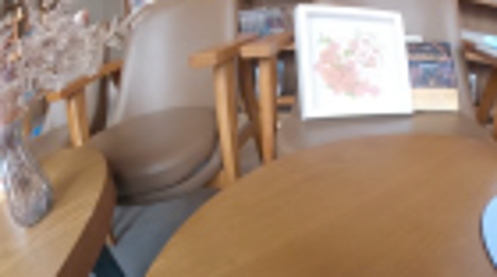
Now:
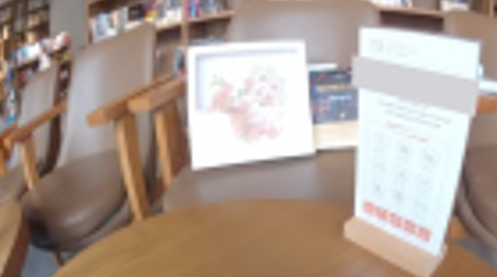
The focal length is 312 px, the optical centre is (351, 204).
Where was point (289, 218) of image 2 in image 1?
[457, 148]
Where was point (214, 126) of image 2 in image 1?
[323, 79]
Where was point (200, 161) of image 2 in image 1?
[311, 111]
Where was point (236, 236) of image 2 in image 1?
[422, 157]
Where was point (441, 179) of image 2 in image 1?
out of view
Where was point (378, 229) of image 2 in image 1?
out of view
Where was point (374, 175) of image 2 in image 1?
out of view
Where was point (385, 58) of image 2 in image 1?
out of view
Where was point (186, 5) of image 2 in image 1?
out of view
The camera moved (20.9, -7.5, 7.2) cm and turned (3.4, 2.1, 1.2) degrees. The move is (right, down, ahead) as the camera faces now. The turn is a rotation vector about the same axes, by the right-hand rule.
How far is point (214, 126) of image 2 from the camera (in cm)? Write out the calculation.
In image 1: (323, 79)
Lens distortion: too large to triangulate
Depth by eye: about 63.5 cm
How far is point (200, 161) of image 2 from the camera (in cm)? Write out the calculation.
In image 1: (311, 111)
Lens distortion: too large to triangulate
Depth by eye: about 62.9 cm
